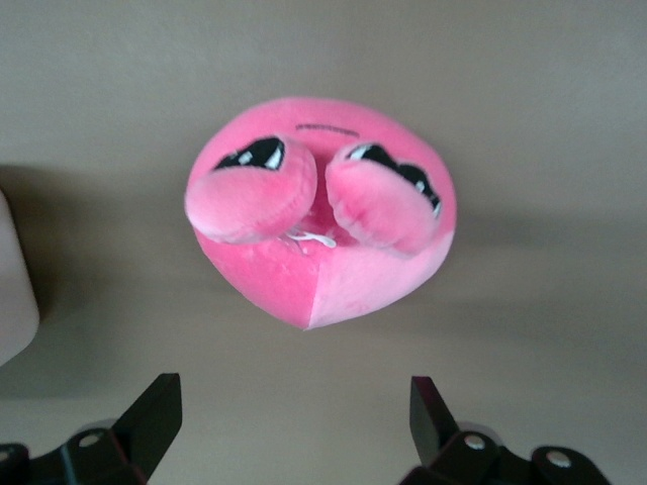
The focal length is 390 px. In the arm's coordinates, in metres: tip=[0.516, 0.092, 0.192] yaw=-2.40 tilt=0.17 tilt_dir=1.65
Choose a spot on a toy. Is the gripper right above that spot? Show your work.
Toy: pixel (324, 217)
Going straight down, the gripper lands at: (319, 313)
Gap right in the picture: about 0.006 m
Gap up in the picture: about 0.061 m
Picture right, in the arm's axes = (cos(yaw), sin(yaw)) = (cos(-2.40), sin(-2.40)) = (-0.737, -0.675)
Picture up, in the arm's axes = (-sin(yaw), cos(yaw)) = (0.675, -0.737)
Move = gap right * picture right + gap up * picture up = 0.006 * (-0.737, -0.675) + 0.061 * (0.675, -0.737) = (0.037, -0.049) m
New position = tip + move = (0.516, 0.092) + (0.037, -0.049) = (0.553, 0.043) m
Distance to move = sqrt(0.037^2 + (-0.049)^2) = 0.061 m
Lined up (within 0.02 m)? 0.061 >= 0.02, so no
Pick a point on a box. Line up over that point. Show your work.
Box: pixel (15, 293)
Going straight down, the gripper lands at: (319, 313)
Gap right in the picture: about -0.305 m
Gap up in the picture: about -0.035 m (measured parallel to the ground, though from here the point appears above the landing spot)
Picture right, in the arm's axes = (cos(yaw), sin(yaw)) = (cos(-2.40), sin(-2.40)) = (-0.737, -0.675)
Picture up, in the arm's axes = (-sin(yaw), cos(yaw)) = (0.675, -0.737)
Move = gap right * picture right + gap up * picture up = -0.305 * (-0.737, -0.675) + (-0.035) * (0.675, -0.737) = (0.201, 0.232) m
New position = tip + move = (0.516, 0.092) + (0.201, 0.232) = (0.717, 0.324) m
Distance to move = sqrt(0.201^2 + 0.232^2) = 0.307 m
Lined up to begin with (within 0.02 m)? 0.307 >= 0.02, so no
